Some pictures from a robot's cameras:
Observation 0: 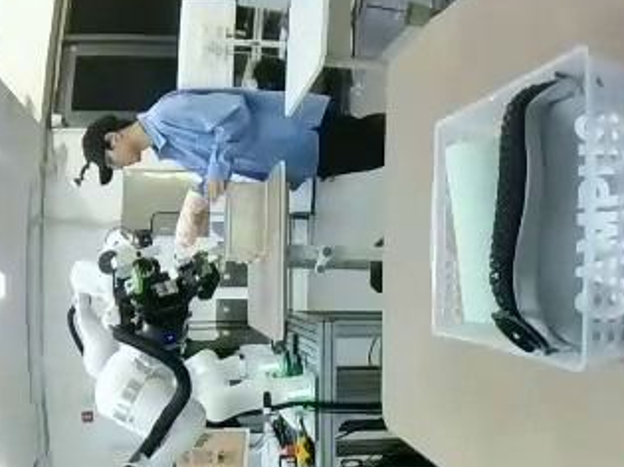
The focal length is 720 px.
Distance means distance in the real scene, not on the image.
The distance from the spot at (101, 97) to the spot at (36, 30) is 62 centimeters.
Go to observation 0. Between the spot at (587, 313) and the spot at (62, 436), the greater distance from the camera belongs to the spot at (62, 436).
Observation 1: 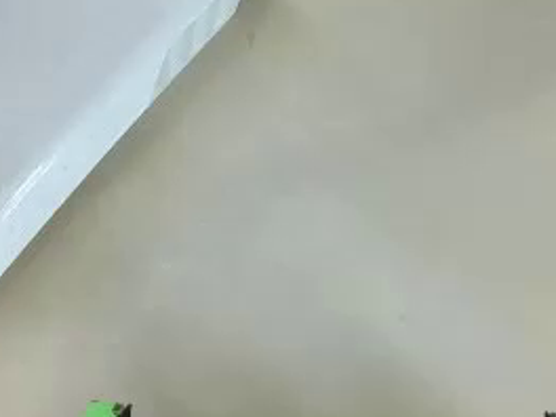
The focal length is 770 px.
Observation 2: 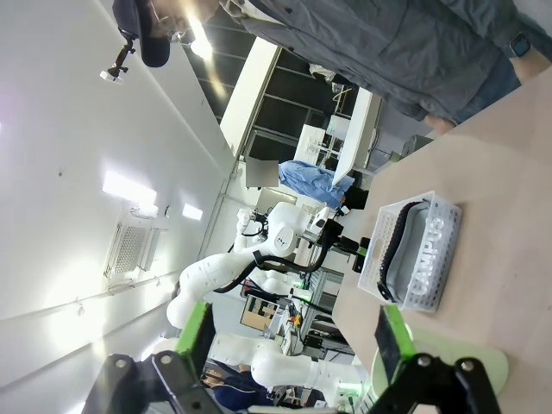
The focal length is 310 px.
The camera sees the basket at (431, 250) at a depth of 49 centimeters.
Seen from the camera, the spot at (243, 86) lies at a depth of 459 centimeters.
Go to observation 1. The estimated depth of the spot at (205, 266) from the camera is 25 centimeters.
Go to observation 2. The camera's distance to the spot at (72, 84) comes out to 150 centimeters.
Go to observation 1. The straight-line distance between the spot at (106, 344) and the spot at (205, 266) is 4 centimeters.
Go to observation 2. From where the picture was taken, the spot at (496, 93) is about 49 centimeters away.
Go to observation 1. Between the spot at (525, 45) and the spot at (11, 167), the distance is 18 centimeters.
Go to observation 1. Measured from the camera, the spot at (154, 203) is 25 centimeters away.
